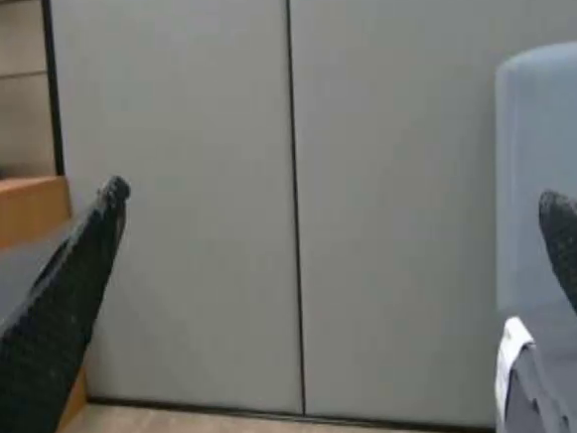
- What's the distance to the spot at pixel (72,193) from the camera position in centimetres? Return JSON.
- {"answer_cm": 113.9}
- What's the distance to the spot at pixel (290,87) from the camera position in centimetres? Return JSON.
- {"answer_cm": 97.7}
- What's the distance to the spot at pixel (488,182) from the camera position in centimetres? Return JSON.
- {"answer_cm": 89.1}
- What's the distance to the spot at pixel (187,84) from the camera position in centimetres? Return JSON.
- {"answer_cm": 103.7}
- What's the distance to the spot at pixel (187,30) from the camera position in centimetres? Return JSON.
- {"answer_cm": 102.4}
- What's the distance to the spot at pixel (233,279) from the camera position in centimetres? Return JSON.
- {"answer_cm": 105.1}
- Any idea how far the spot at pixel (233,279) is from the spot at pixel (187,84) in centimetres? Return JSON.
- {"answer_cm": 32.9}
